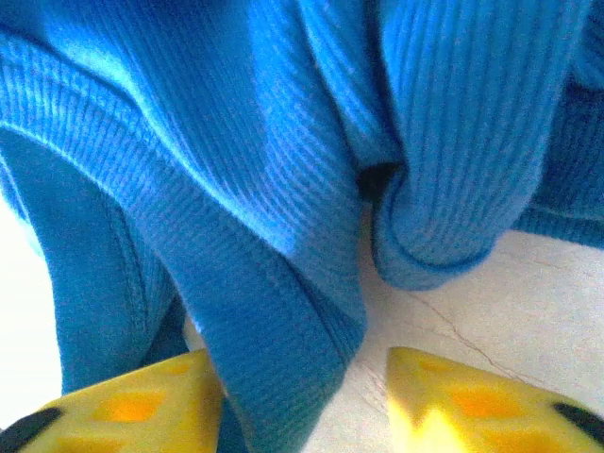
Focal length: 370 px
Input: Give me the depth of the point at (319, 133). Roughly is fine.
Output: roughly 7cm
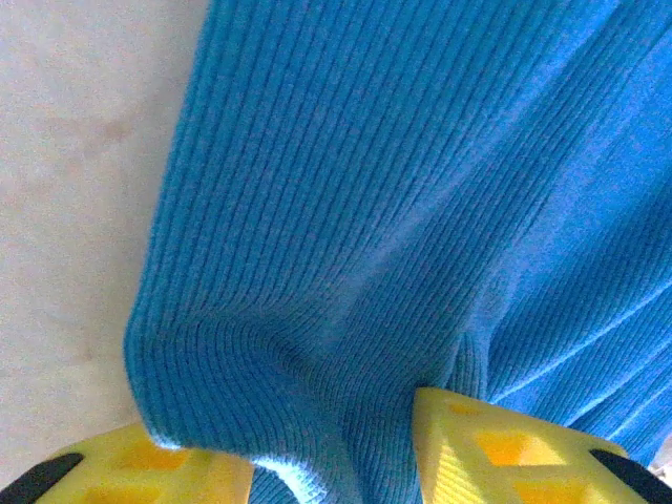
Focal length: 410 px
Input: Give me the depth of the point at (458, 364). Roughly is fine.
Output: roughly 9cm
